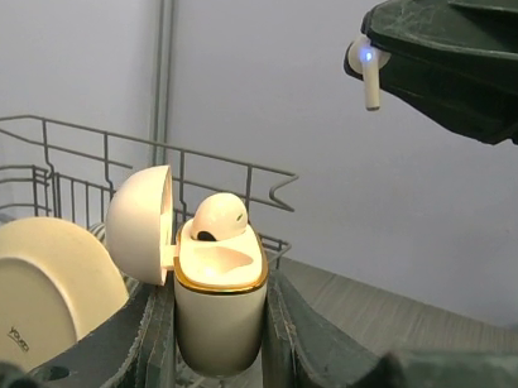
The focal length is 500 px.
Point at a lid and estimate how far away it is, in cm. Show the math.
Location: (139, 247)
Opposite edges: (137, 171), (140, 280)
Size in pixels = sqrt((140 - 137)^2 + (280 - 171)^2) = 109 px
Real size: about 2.6 cm
Depth = focal length * real size / size in pixels = 500 * 2.6 / 109 = 11.9 cm
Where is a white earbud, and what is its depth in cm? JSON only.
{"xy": [364, 57], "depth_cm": 19.0}
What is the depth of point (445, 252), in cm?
79.2
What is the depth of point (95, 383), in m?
0.07
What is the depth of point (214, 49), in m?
0.91
